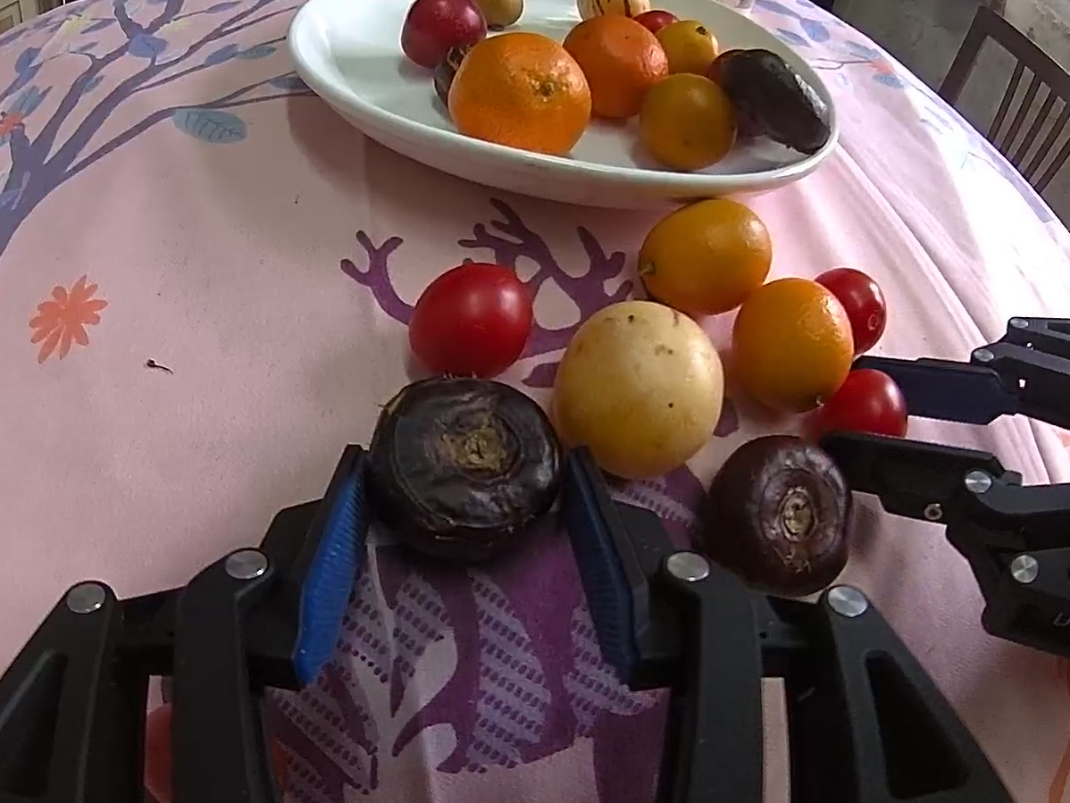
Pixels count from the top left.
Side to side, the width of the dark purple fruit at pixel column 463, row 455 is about 3.9 cm.
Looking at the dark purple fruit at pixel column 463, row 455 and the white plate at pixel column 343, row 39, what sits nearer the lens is the dark purple fruit.
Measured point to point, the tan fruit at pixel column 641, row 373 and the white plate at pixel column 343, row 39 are 21.1 cm apart.
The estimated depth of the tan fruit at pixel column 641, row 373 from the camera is 11.1 cm.
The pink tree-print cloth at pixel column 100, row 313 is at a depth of 14.9 cm.
